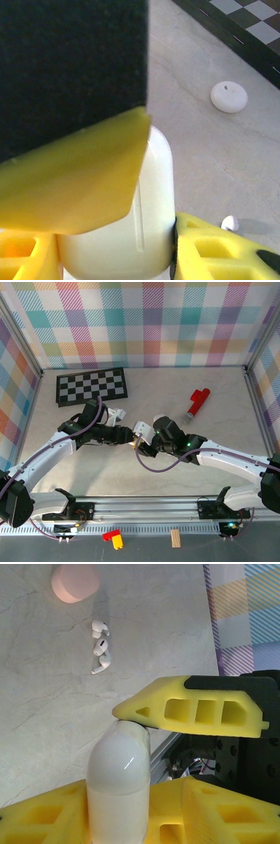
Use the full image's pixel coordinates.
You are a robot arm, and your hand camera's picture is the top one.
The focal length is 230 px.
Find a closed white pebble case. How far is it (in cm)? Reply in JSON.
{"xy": [229, 96], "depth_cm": 31.2}
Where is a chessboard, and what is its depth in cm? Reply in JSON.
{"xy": [263, 28], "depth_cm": 35.0}
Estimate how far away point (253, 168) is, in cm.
28.5
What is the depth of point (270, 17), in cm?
36.3
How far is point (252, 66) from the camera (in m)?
0.363
